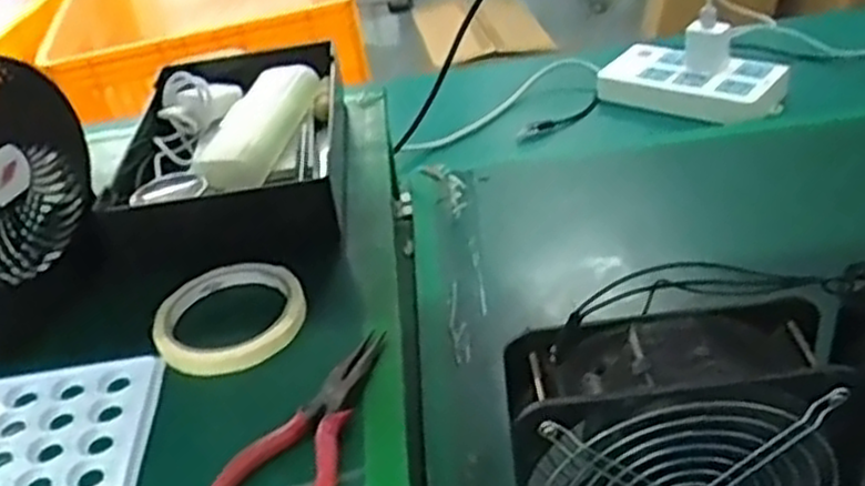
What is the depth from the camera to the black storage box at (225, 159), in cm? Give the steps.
Edges: (96, 206), (343, 206)
Actual size across the line of sight ≈ 19.5 cm
Size in the image = 343 - 96 = 247 px
Focal length ≈ 850 px
Depth = focal length * actual size / size in the image = 850 * 19.5 / 247 = 67.1 cm
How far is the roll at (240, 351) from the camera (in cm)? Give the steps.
Edges: (155, 348), (302, 287)
Actual size across the line of sight ≈ 10.0 cm
Size in the image = sqrt((302 - 155)^2 + (348 - 287)^2) = 159 px
Depth = focal length * actual size / size in the image = 850 * 10.0 / 159 = 53.5 cm
